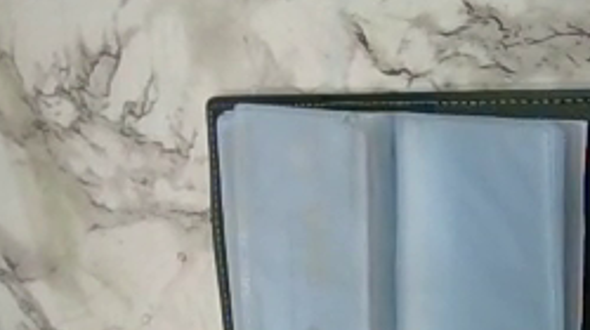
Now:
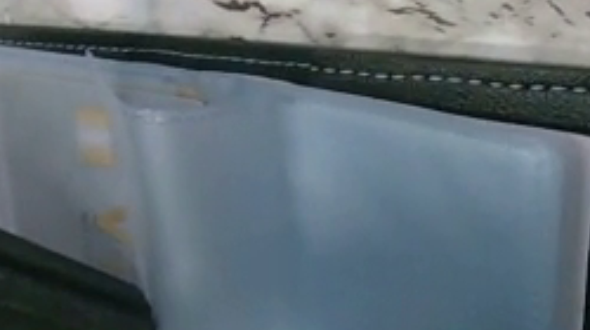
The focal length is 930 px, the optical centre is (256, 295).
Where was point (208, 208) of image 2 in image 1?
[370, 191]
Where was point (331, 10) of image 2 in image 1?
[448, 70]
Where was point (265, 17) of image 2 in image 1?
[410, 78]
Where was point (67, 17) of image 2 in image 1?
[291, 87]
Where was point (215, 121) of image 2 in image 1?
[376, 137]
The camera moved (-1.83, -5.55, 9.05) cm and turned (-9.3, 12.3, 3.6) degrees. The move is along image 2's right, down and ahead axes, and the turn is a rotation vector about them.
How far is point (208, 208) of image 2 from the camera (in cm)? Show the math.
Same point in image 1: (370, 191)
Lens distortion: small
Without the rotation = (370, 191) rotated by (9.3, -12.3, -3.6) degrees = (158, 33)
Shift in y = 33 - 208 = -175 px
Pixels from centre = 33 - 295 = -262 px
Depth = (focal length * move down - pixels from centre * move ahead) / shift = (930 * (-5.55) - (-262) * 9.05) / (-175) = (-5161.5 - (-2371.1)) / (-175) = -2790.4 / (-175) = 15.9 cm
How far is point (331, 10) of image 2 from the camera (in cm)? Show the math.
Same point in image 1: (448, 70)
Lens distortion: small
Without the rotation = (448, 70) rotated by (9.3, -12.3, -3.6) degrees = (230, -98)
Shift in y = -98 - 10 = -108 px
Pixels from centre = -98 - 295 = -393 px
Depth = (focal length * move down - pixels from centre * move ahead) / shift = (930 * (-5.55) - (-393) * 9.05) / (-108) = (-5161.5 - (-3556.65)) / (-108) = -1604.85 / (-108) = 14.9 cm
